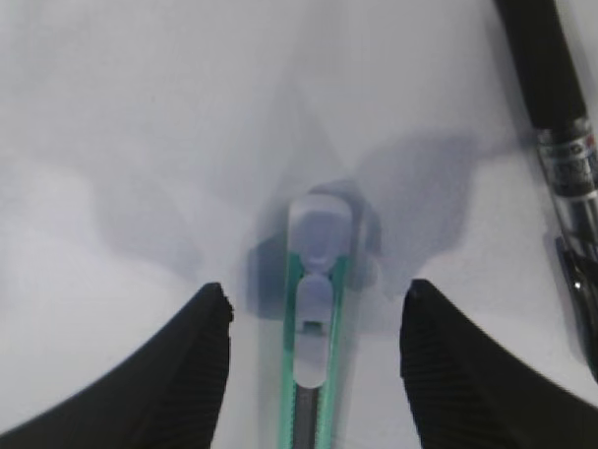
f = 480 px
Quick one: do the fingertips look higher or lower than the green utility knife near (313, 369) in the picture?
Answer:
higher
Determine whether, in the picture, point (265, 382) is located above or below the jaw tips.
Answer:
below
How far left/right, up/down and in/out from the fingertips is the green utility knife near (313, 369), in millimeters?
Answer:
0 millimeters right, 20 millimeters down, 4 millimeters back
